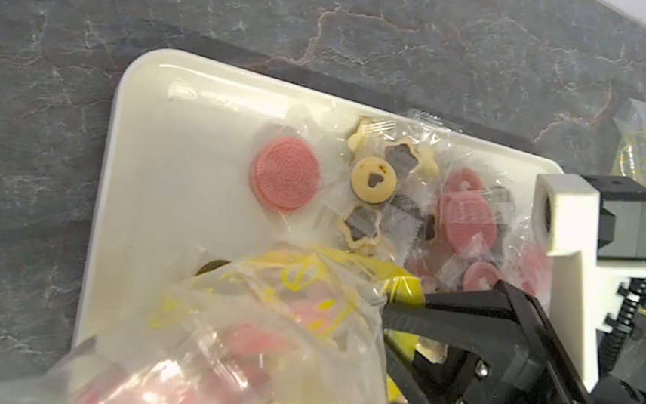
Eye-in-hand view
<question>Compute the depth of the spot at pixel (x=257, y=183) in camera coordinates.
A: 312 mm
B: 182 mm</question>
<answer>A: 312 mm</answer>
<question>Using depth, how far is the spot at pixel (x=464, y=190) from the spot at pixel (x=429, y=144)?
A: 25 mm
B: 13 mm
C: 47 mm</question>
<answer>C: 47 mm</answer>
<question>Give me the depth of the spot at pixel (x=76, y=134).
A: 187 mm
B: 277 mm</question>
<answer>B: 277 mm</answer>
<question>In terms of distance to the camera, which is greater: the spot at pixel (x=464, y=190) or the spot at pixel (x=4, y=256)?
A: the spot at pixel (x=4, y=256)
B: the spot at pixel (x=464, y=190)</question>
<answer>B: the spot at pixel (x=464, y=190)</answer>
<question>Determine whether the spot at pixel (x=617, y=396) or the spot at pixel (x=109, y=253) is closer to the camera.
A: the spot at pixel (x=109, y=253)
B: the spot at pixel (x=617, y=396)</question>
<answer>B: the spot at pixel (x=617, y=396)</answer>
